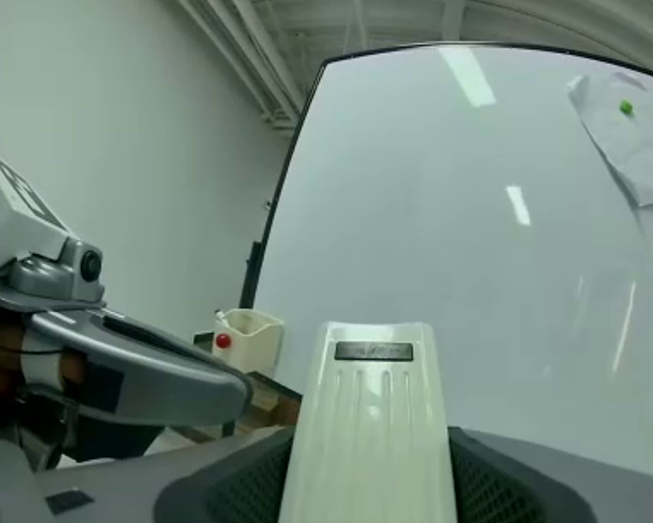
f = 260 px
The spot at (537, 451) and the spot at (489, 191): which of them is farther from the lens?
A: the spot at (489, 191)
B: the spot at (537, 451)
A
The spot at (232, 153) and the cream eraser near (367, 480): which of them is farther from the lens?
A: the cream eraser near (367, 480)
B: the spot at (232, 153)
B
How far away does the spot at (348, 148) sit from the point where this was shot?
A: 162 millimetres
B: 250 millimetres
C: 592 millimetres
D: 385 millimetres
C
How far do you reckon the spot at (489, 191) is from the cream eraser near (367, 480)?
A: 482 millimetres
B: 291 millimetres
A
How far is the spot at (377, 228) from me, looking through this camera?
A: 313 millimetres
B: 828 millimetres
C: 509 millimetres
C
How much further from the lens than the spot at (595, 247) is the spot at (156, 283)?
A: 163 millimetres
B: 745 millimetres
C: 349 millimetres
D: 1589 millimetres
D
